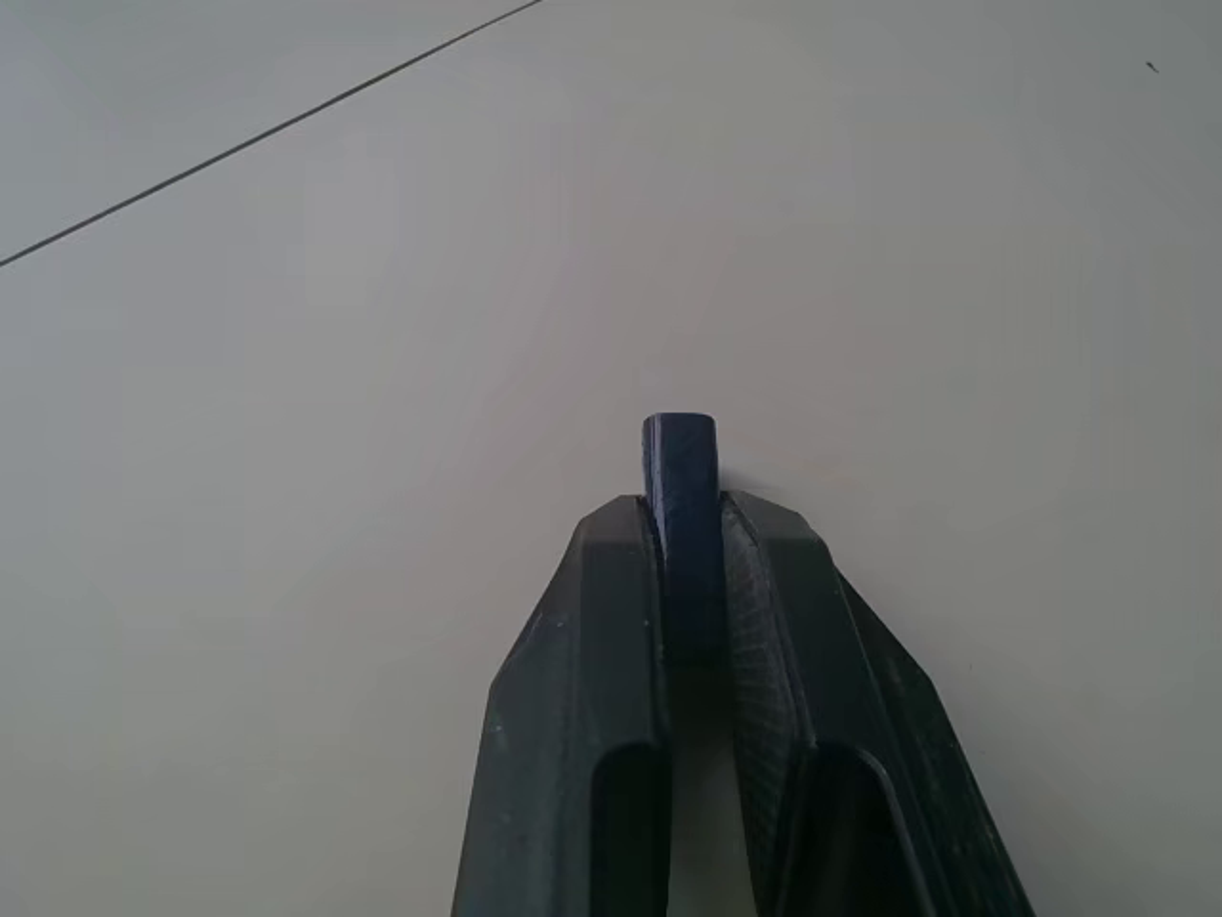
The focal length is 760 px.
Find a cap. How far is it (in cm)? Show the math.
Location: (684, 480)
Endpoints: (677, 414), (695, 663)
Size in the image = √((695 - 677)² + (663 - 414)²) = 250 px
Physical size ≈ 3.2 cm
Distance from the camera = focal length × physical size / size in the image = 760 × 3.2 / 250 = 9.7 cm
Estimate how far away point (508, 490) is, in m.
0.106
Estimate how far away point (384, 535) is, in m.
0.103
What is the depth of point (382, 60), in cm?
16.9
